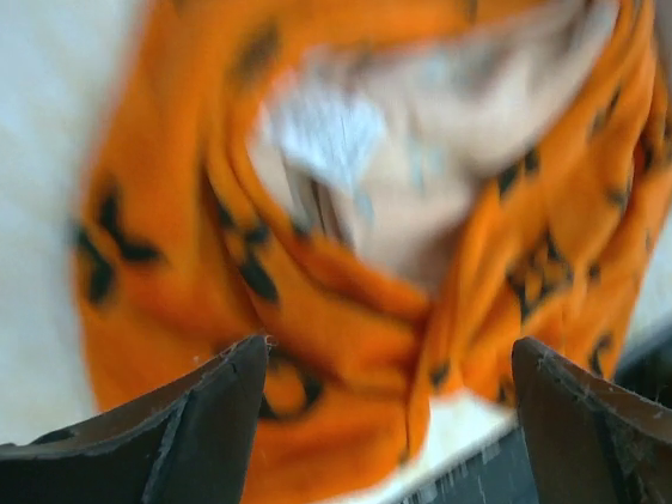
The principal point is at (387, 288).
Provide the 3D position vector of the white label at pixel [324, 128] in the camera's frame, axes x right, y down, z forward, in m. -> [-0.033, -0.083, 0.243]
